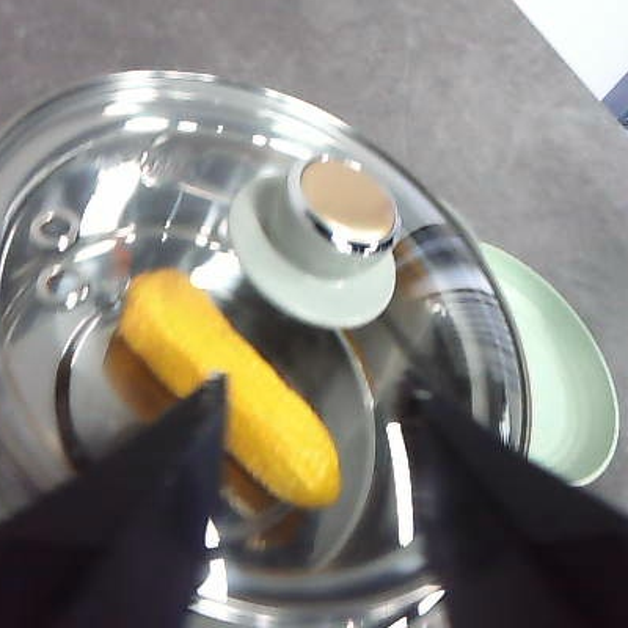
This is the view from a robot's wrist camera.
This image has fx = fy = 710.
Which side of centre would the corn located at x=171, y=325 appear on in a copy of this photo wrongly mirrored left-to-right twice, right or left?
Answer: left
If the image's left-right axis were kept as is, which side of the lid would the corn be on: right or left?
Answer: left
